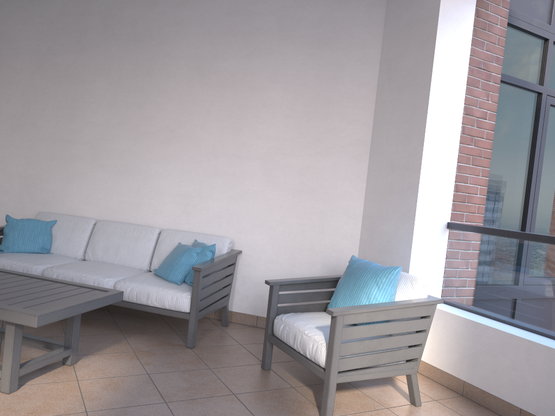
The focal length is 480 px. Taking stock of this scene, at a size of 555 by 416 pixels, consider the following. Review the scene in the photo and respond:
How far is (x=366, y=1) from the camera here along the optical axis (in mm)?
3908

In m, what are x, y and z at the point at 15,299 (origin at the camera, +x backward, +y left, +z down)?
(-2.57, 1.40, 0.49)

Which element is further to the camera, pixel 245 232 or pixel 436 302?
pixel 245 232

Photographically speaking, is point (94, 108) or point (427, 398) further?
point (94, 108)

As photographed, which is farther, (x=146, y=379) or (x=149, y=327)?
(x=149, y=327)

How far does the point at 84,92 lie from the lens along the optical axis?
184 inches

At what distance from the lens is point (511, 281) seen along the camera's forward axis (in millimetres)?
3096

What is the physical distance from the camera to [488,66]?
3641mm

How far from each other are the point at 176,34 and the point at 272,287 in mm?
2598

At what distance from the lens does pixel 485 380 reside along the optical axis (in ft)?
9.78

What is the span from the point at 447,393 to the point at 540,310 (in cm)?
79

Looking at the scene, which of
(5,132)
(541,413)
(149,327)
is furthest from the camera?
(5,132)

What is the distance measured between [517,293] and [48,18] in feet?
15.9

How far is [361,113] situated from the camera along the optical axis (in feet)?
12.9

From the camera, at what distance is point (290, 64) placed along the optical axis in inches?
161

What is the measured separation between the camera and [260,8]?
416 centimetres

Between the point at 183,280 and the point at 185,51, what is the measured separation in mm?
2096

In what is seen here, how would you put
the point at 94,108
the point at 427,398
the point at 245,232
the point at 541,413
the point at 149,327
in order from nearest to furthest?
the point at 541,413 < the point at 427,398 < the point at 149,327 < the point at 245,232 < the point at 94,108

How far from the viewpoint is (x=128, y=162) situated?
454 centimetres

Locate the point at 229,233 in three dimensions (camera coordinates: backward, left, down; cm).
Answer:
(-425, 42, 22)

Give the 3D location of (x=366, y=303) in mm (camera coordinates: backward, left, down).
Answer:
(-2905, -539, 575)

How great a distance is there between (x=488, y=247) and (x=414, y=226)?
0.50 meters

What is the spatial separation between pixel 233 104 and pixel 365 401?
264 cm
